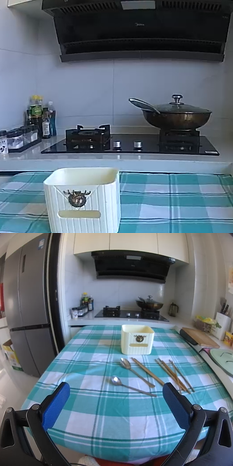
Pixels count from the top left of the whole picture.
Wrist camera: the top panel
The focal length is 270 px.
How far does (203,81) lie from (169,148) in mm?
545

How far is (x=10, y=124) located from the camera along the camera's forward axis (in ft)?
4.43

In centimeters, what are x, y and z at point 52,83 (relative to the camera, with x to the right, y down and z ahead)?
(-38.9, -21.6, 163.5)

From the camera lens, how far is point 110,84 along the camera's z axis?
158.0 centimetres

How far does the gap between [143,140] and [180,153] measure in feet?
0.97

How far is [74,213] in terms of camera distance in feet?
1.83

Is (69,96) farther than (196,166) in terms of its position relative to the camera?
Yes

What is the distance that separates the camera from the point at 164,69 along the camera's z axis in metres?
1.52

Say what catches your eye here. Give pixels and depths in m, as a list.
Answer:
- lidded wok (174, 112): 1.121 m

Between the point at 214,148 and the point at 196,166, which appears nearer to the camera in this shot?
the point at 196,166

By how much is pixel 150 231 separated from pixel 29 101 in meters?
1.21

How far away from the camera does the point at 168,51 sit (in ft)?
4.62

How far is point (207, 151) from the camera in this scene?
1070 mm

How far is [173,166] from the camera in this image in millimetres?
964

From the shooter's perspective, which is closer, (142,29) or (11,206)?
(11,206)

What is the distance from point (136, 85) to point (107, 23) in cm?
40.1

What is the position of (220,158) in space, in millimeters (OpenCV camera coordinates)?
(397, 153, 981)

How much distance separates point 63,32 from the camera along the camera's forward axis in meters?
1.42
